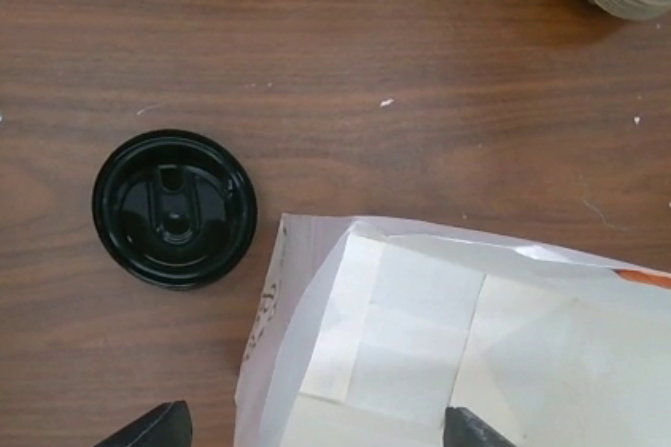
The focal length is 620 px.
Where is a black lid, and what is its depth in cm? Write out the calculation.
Pixel: (174, 207)
Opposite edges: (100, 171), (248, 245)
Apparent span = √((248 − 100)² + (245 − 171)²) = 165 px
Real span ≈ 8.8 cm
Depth = focal length × real span ÷ apparent span = 620 × 8.8 ÷ 165 = 33.1 cm
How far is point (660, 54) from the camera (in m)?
0.415
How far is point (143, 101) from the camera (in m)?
0.369
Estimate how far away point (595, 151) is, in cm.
41.7
